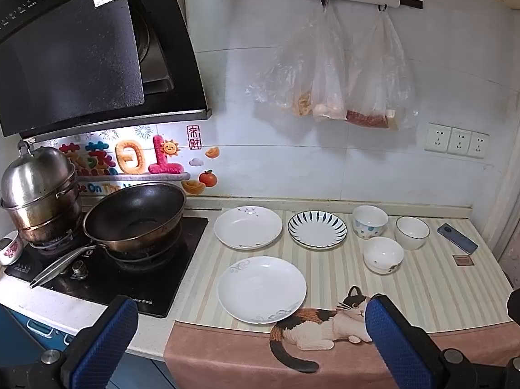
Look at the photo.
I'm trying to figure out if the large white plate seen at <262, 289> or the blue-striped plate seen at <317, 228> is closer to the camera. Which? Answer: large white plate
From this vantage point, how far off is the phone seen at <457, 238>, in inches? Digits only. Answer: 28.9
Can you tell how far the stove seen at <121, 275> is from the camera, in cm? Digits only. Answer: 70.2
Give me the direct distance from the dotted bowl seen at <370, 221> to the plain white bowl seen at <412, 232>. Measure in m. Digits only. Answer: 0.142
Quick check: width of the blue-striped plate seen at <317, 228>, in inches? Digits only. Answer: 7.1
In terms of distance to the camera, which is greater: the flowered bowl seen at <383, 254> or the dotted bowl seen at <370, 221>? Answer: dotted bowl
